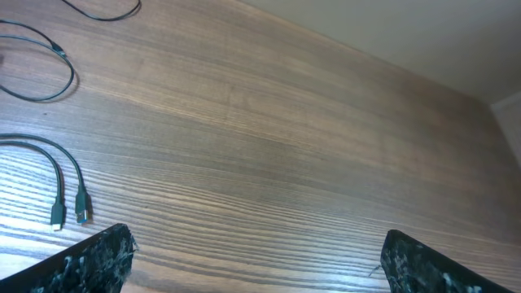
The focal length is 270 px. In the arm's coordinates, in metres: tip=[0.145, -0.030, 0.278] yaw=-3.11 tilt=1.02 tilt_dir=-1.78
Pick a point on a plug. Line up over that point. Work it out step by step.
Plug: at (59, 208)
Where the gripper would land: (175, 279)
Offset right in the image: about -0.151 m
Offset up in the image: about 0.072 m
Image right, in the arm's axes = (cos(yaw), sin(yaw)) = (cos(-3.11), sin(-3.11)) = (-1.000, -0.032)
Image up, in the arm's axes = (-sin(yaw), cos(yaw)) = (0.032, -1.000)
Move = offset right * image right + offset up * image up = -0.151 * (-1.000, -0.032) + 0.072 * (0.032, -1.000) = (0.153, -0.067) m
Goal = tip + move = (0.145, -0.030) + (0.153, -0.067) = (0.298, -0.097) m
Distance to move = sqrt(0.153^2 + (-0.067)^2) = 0.167 m
Already lined up (within 0.02 m)? 0.167 >= 0.02, so no
